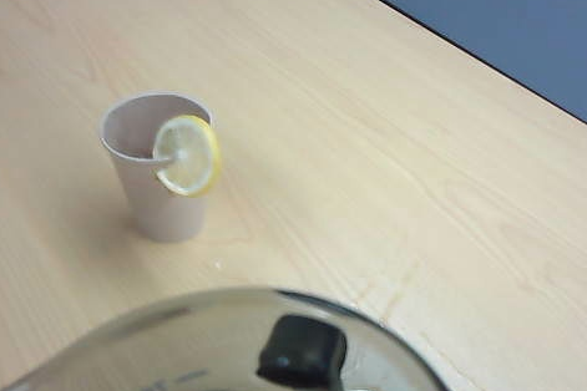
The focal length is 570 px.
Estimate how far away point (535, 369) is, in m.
0.392
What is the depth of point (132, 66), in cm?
59.8
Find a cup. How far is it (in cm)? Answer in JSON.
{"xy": [165, 216], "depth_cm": 41.4}
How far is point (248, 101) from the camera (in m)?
0.575
